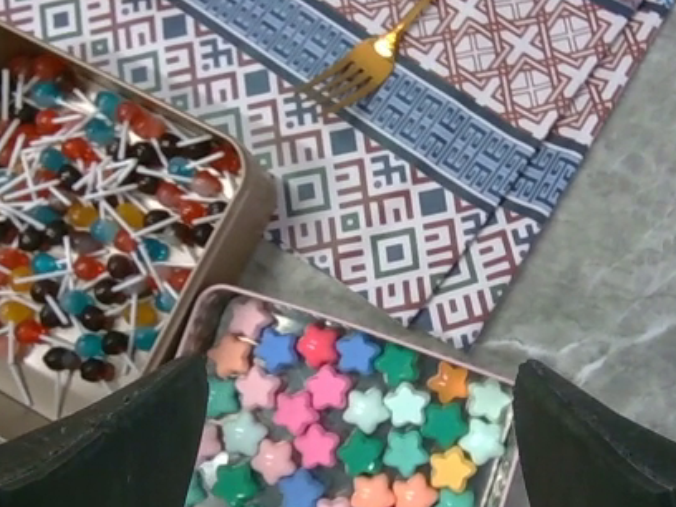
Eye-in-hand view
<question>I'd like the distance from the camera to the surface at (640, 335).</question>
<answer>~0.339 meters</answer>
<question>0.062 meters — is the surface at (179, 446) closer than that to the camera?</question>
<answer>No</answer>
